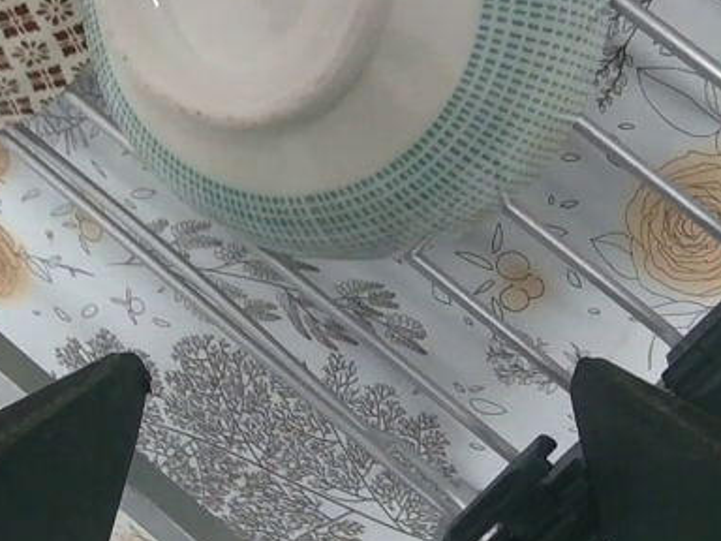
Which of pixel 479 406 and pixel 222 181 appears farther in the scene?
pixel 479 406

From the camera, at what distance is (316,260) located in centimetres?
23.1

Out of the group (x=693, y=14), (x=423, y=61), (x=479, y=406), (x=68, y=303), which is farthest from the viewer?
(x=68, y=303)

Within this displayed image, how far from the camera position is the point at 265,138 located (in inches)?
5.25

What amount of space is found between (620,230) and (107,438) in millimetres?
142

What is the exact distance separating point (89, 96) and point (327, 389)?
0.120 meters

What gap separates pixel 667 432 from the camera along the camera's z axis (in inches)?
4.08

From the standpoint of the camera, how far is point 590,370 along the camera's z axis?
140mm

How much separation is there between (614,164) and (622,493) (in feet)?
0.337

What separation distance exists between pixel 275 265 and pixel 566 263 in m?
0.089

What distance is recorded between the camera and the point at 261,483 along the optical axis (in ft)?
0.841

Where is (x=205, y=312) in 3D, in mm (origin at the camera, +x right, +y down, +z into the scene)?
(-51, 14, 243)

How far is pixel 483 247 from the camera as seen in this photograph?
213 mm

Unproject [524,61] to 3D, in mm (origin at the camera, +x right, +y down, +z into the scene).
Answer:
(28, -35, 125)

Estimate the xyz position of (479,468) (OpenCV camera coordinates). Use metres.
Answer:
(0.038, 0.062, 0.230)

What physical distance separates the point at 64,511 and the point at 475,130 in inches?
3.64

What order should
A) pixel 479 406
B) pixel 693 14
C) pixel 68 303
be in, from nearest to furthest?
pixel 693 14
pixel 479 406
pixel 68 303

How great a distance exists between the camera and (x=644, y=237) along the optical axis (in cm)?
20.0

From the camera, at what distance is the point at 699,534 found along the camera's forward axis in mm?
93

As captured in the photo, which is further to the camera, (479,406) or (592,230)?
(479,406)

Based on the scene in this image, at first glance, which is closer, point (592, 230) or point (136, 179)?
point (592, 230)

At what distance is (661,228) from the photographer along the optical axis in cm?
19.8

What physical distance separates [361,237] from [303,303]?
95 millimetres
